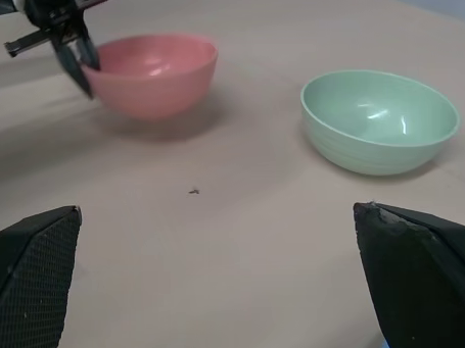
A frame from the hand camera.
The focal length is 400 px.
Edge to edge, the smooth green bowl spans 0.131 metres.
